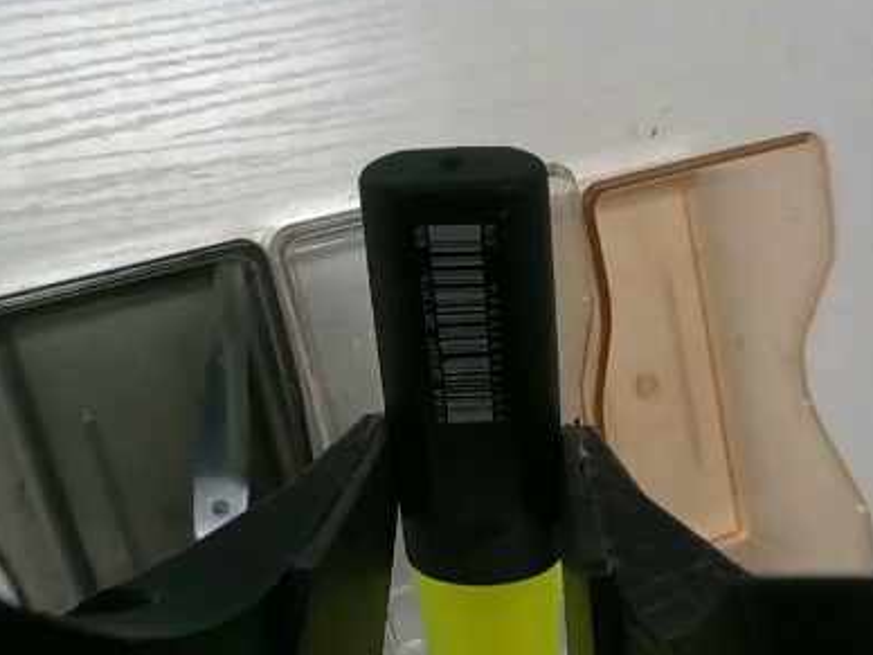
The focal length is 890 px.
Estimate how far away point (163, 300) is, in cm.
25.9
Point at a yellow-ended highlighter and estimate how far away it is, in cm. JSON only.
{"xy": [464, 379], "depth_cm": 12.9}
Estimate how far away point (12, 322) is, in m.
0.246
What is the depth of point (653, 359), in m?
0.321
